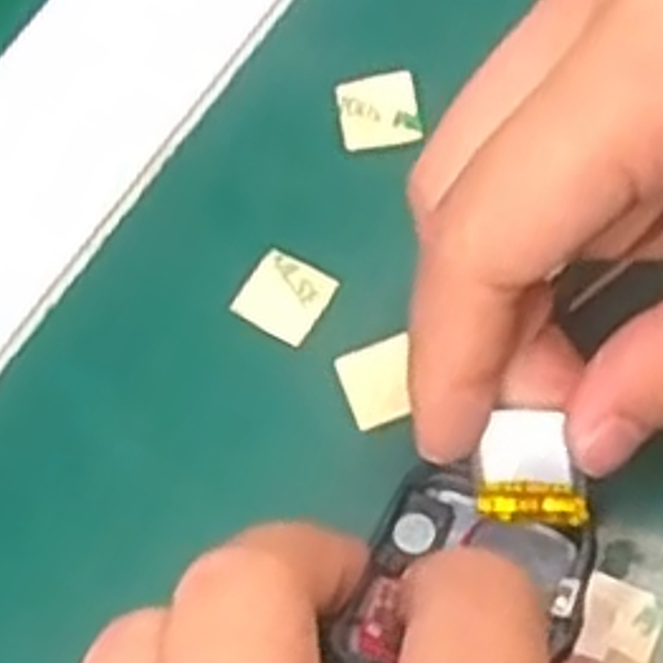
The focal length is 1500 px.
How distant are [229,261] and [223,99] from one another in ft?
0.12

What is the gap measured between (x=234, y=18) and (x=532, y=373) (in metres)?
0.11

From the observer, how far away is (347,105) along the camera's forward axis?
0.30 m

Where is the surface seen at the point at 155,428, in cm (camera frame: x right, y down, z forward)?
(-3.3, 1.9, 28.7)

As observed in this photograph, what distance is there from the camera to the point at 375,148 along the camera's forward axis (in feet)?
0.98

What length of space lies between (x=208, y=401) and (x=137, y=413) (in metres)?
0.01

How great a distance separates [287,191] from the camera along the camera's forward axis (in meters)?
0.30

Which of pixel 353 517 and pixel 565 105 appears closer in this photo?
pixel 565 105

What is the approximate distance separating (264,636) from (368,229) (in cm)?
11.4

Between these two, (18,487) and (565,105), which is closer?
(565,105)

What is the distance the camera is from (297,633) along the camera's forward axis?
0.20 meters

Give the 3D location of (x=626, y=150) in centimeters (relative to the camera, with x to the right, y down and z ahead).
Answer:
(4.0, -2.4, 20.1)

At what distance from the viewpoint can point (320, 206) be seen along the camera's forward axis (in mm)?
295

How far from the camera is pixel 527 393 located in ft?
0.81

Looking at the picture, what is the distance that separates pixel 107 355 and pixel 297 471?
0.04 metres

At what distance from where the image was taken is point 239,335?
0.29 m

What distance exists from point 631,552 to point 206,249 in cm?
9.9

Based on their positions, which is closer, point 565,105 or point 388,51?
point 565,105

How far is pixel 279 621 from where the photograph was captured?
0.20m

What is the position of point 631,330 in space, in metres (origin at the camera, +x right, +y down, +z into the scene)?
(0.047, 0.000, 0.234)

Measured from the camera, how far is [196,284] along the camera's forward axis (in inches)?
11.33
